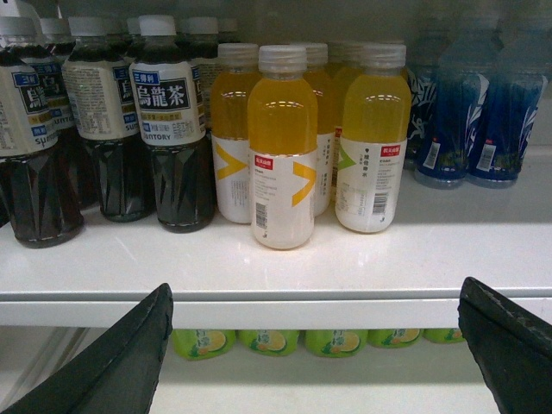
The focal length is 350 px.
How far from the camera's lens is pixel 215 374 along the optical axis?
1.699 feet

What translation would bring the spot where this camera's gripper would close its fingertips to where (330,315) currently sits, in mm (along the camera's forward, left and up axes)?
(206, -34, -66)

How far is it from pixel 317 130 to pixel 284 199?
0.081 metres

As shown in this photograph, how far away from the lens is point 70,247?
1.161ft

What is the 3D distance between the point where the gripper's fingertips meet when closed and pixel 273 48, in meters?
0.238

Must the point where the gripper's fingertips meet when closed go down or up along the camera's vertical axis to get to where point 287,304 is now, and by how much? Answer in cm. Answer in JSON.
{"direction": "down", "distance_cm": 5.4}

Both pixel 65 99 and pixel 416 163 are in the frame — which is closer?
pixel 65 99

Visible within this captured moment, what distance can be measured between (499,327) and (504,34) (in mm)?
504

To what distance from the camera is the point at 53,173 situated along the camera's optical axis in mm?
332

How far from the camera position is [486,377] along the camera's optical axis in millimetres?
88

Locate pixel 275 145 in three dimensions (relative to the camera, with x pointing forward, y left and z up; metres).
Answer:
(0.295, 0.006, 0.060)

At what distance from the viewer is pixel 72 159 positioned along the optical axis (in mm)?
380

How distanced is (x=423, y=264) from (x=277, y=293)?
0.481 feet

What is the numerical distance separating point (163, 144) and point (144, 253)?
0.111 m

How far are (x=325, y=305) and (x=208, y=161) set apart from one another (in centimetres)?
18.9

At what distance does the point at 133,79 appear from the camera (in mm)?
306

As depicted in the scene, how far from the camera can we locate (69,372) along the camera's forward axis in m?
0.067

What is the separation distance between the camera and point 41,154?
31.9 centimetres

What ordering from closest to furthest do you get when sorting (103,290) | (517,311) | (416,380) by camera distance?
1. (517,311)
2. (103,290)
3. (416,380)

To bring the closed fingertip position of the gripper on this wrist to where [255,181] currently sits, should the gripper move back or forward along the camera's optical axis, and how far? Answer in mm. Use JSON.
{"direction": "forward", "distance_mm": 217}

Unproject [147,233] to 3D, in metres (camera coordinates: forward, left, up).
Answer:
(0.378, 0.149, -0.019)

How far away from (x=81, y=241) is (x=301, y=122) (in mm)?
263

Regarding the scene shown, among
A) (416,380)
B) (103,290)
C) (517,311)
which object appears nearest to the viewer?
(517,311)

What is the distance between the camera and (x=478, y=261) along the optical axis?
0.342 meters

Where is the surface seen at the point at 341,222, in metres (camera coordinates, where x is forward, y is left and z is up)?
(0.386, -0.065, -0.008)

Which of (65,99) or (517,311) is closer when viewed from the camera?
(517,311)

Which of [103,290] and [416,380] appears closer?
[103,290]
